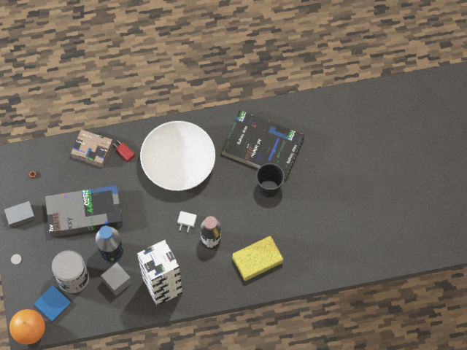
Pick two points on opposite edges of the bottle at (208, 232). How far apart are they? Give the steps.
Actual span ≈ 4.6 cm
Edges: (201, 232), (220, 232)
Span in the image = 220 − 201 = 19 px
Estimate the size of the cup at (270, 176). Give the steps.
Actual span ≈ 8.2 cm
Edges: (270, 163), (270, 197)
Span in the image = 197 − 163 = 34 px
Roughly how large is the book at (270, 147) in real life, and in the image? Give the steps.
Actual span ≈ 17.4 cm
Edges: (229, 132), (295, 157)
Span in the image = √((295 − 229)² + (157 − 132)²) = 71 px
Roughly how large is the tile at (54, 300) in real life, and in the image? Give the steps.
Actual span ≈ 5.9 cm
Edges: (43, 312), (61, 294)
Span in the image = √((61 − 43)² + (312 − 294)²) = 25 px
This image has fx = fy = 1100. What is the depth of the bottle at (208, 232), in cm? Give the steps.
Depth = focal length × actual span ÷ span in the image = 1100 × 4.6 ÷ 19 = 266.3 cm
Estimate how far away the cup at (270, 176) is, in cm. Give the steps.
Depth = focal length × actual span ÷ span in the image = 1100 × 8.2 ÷ 34 = 265.3 cm
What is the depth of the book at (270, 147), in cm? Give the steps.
Depth = focal length × actual span ÷ span in the image = 1100 × 17.4 ÷ 71 = 269.6 cm
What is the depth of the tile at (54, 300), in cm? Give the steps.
Depth = focal length × actual span ÷ span in the image = 1100 × 5.9 ÷ 25 = 259.6 cm
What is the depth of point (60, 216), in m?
2.640
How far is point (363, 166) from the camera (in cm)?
273.4
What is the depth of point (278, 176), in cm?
267.7
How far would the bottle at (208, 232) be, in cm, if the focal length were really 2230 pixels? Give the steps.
Depth = focal length × actual span ÷ span in the image = 2230 × 4.6 ÷ 19 = 539.9 cm
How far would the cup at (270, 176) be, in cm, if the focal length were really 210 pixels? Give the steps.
Depth = focal length × actual span ÷ span in the image = 210 × 8.2 ÷ 34 = 50.6 cm
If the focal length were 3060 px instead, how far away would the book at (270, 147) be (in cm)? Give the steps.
Depth = focal length × actual span ÷ span in the image = 3060 × 17.4 ÷ 71 = 749.9 cm
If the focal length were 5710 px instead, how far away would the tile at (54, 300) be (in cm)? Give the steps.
Depth = focal length × actual span ÷ span in the image = 5710 × 5.9 ÷ 25 = 1347.6 cm
